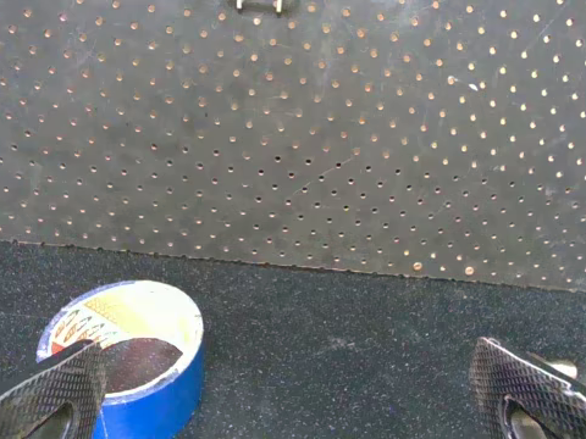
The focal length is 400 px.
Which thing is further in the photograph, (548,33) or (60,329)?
(548,33)

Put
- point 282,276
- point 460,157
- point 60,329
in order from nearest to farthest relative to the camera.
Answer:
point 60,329 → point 460,157 → point 282,276

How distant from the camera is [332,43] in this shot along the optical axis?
11.76 inches

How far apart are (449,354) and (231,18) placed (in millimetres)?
302

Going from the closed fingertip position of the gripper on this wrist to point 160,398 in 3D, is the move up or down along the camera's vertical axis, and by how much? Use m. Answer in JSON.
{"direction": "down", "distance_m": 0.062}

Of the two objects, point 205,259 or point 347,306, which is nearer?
point 347,306

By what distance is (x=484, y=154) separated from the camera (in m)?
0.34

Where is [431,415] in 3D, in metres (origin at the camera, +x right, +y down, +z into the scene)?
(0.091, 0.129, 0.261)

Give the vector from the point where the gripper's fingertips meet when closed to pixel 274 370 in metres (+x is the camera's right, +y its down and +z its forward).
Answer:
(-0.013, 0.074, 0.179)

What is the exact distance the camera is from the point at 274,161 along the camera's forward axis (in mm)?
338

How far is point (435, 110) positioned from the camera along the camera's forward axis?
0.32 m

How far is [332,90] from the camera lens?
0.31 metres

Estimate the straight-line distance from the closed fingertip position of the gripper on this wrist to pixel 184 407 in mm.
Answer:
164

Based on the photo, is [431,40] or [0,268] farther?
[0,268]

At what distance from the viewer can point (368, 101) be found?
317 millimetres

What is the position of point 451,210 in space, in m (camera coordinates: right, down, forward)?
(0.141, -0.008, 0.357)

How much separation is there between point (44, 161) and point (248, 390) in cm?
25.7

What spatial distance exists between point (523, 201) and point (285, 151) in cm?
21.5

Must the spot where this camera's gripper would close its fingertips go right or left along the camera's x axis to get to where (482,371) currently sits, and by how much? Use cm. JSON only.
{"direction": "right", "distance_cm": 4.6}

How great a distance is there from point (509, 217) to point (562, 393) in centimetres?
32.8

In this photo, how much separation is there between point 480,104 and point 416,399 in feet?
0.75

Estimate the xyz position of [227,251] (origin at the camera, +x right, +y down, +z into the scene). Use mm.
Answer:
(-61, 31, 376)

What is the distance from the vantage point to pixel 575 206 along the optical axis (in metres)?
0.36

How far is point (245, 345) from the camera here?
295mm

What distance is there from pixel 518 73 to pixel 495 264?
0.17 meters

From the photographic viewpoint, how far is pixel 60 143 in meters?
0.33

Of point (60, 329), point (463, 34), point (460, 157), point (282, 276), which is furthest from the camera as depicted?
point (282, 276)
